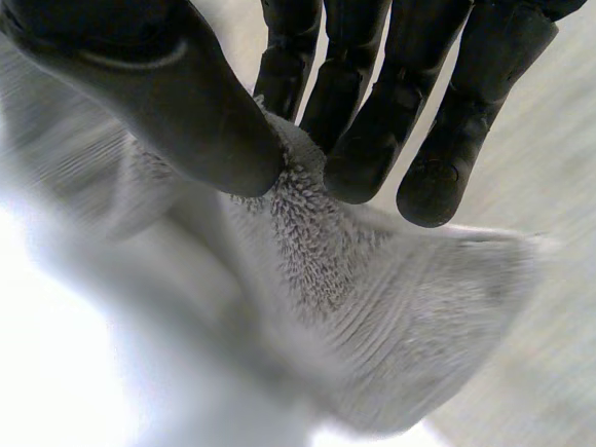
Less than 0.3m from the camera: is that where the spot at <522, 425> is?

no

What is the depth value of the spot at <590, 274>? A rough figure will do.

The photo places the spot at <590, 274> at a depth of 0.47m.

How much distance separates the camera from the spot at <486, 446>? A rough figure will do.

Measured from the camera, the spot at <486, 446> is 0.52m away.

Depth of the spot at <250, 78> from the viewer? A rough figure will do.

From where the picture was taken, the spot at <250, 78> is about 0.73m away.

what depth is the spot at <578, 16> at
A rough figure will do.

The depth of the spot at <578, 16> is 0.48m.

